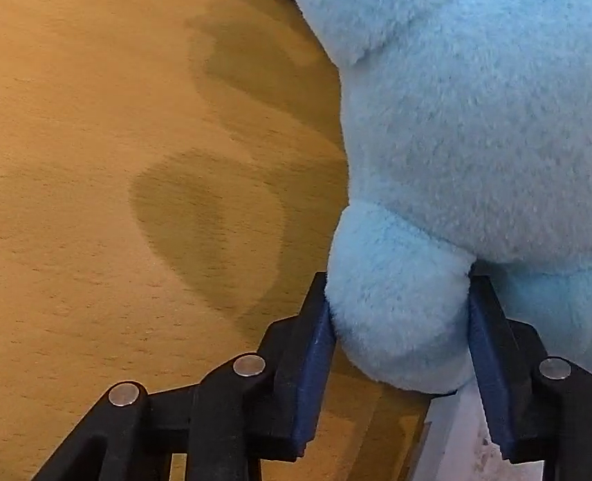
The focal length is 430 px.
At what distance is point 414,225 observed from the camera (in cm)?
9.0

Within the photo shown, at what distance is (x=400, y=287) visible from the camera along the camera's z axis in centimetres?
8.9

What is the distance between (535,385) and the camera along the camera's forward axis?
0.066 m

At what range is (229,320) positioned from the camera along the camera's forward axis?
0.437ft

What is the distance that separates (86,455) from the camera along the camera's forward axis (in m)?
0.061

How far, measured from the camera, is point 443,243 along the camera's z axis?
88mm

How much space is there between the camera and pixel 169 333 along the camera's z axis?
12.3 cm

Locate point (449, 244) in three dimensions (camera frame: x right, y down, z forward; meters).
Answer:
(0.032, 0.001, 0.088)

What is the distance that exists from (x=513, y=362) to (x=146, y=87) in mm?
144

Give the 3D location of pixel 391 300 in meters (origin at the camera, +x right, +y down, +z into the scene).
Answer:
(0.020, 0.013, 0.090)

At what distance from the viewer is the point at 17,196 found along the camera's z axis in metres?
0.112
